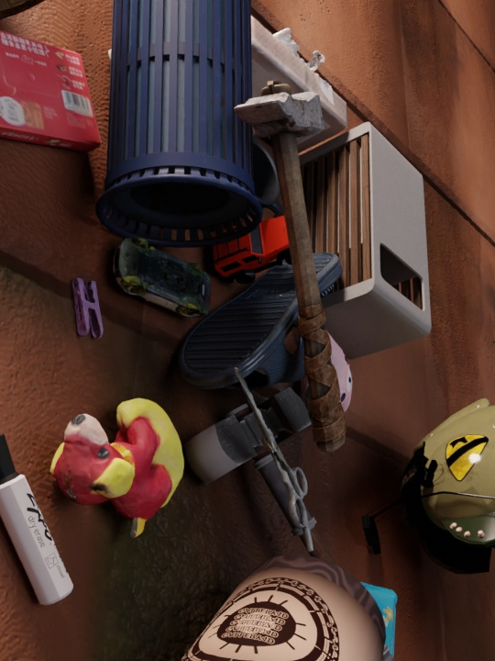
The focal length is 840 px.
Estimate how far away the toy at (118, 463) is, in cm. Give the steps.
Opposite edges: (66, 425), (176, 490)
True size ≈ 9.7 cm
Size in pixels = √((176 - 66)² + (490 - 425)²) = 128 px
Depth = focal length × true size / size in pixels = 840 × 9.7 / 128 = 63.7 cm
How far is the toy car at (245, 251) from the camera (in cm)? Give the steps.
Opposite edges: (213, 270), (287, 231)
True size ≈ 8.2 cm
Size in pixels = √((287 - 213)² + (270 - 231)²) = 84 px
Depth = focal length × true size / size in pixels = 840 × 8.2 / 84 = 82.0 cm
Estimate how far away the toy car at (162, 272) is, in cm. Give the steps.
Opposite edges: (114, 259), (210, 296)
True size ≈ 9.2 cm
Size in pixels = √((210 - 114)² + (296 - 259)²) = 103 px
Depth = focal length × true size / size in pixels = 840 × 9.2 / 103 = 75.0 cm
